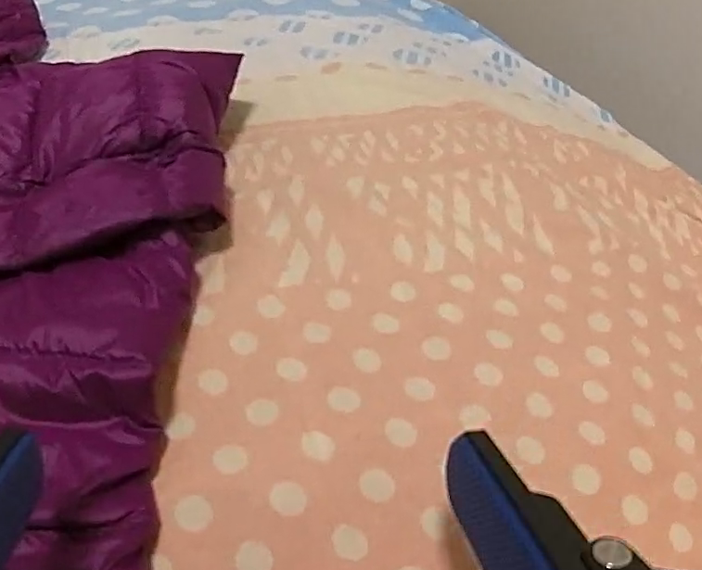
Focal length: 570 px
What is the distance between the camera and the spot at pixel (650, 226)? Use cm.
29.0 centimeters
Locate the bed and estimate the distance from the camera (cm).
(441, 298), 21.4 centimeters
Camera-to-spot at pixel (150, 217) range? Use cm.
19.6 centimeters
